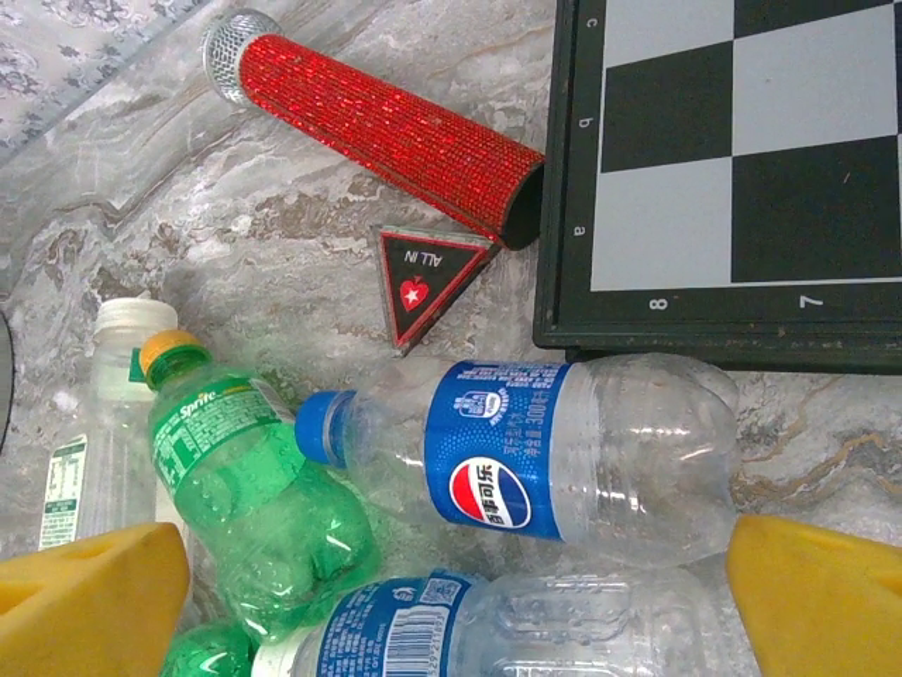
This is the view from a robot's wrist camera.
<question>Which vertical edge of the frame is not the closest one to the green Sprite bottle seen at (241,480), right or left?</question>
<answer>right</answer>
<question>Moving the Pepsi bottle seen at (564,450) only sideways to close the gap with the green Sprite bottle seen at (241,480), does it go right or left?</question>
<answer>left</answer>
